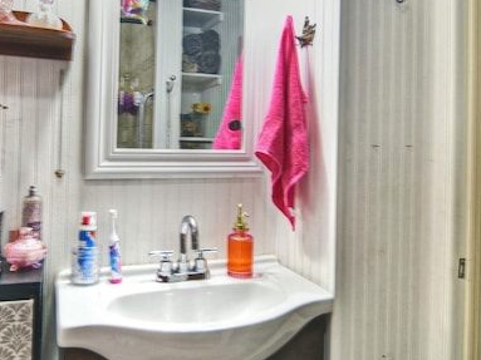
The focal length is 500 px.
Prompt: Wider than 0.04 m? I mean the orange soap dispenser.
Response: yes

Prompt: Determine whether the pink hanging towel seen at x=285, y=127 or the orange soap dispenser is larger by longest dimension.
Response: The pink hanging towel is the bigger object.

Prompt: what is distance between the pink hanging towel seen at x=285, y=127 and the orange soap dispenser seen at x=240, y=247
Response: 0.35 m or so.

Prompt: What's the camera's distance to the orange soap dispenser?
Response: I'd estimate 1.36 m.

